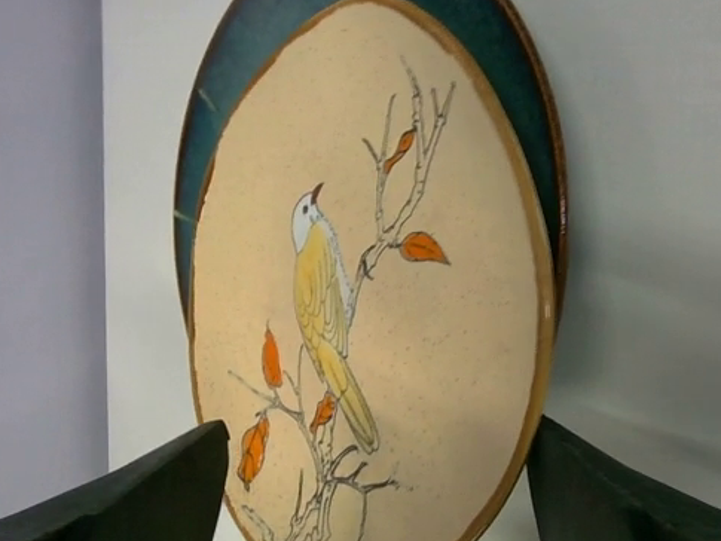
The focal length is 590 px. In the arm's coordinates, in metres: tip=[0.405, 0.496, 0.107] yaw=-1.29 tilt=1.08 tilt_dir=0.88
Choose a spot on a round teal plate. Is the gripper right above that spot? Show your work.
Round teal plate: at (513, 63)
Spot straight below the gripper: (518, 407)
Gap right in the picture ≈ 0.023 m
Gap up in the picture ≈ 0.091 m
Picture right, in the arm's axes = (cos(yaw), sin(yaw)) = (cos(-1.29), sin(-1.29)) = (0.277, -0.961)
Picture up, in the arm's axes = (-sin(yaw), cos(yaw)) = (0.961, 0.277)
Move = gap right × picture right + gap up × picture up = 0.023 × (0.277, -0.961) + 0.091 × (0.961, 0.277) = (0.094, 0.003) m
Target = tip + move = (0.405, 0.496) + (0.094, 0.003) = (0.499, 0.499) m
Length of the move = √(0.094² + 0.003²) = 0.094 m
Lined up (within 0.02 m)? 0.094 ≥ 0.02, so no
